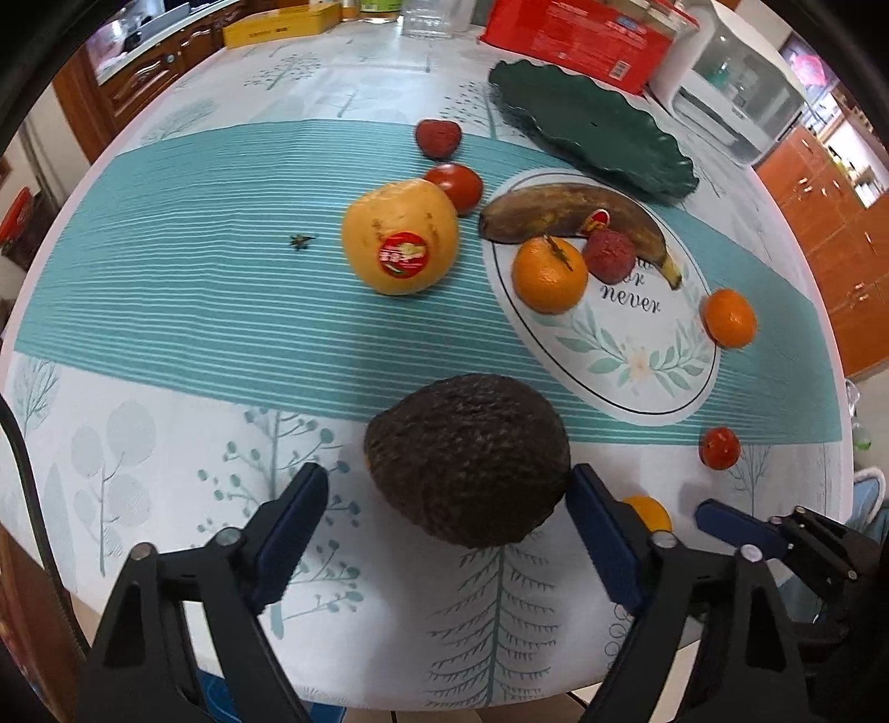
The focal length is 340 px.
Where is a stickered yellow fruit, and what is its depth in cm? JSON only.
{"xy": [399, 232], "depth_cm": 12.2}
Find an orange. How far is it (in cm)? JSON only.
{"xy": [550, 275], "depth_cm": 15.2}
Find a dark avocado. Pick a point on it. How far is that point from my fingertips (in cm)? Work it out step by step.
Where the fingertips would meet: pixel (441, 465), depth ≈ 13.1 cm
Dark avocado: pixel (470, 455), depth ≈ 9.3 cm
Ahead = object depth − fingertip depth = 9.3 − 13.1 = -3.8 cm
Right of the fingertips ≈ 0.8 cm
Down from the fingertips ≈ -1.3 cm
Total distance = √(ahead² + right² + down²) = √((-3.8)² + 0.8² + (-1.3)²) = 4.1 cm
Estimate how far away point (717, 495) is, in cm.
16.4
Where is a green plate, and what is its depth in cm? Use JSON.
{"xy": [590, 121], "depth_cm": 26.4}
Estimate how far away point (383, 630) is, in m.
0.119
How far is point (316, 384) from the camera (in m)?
0.148
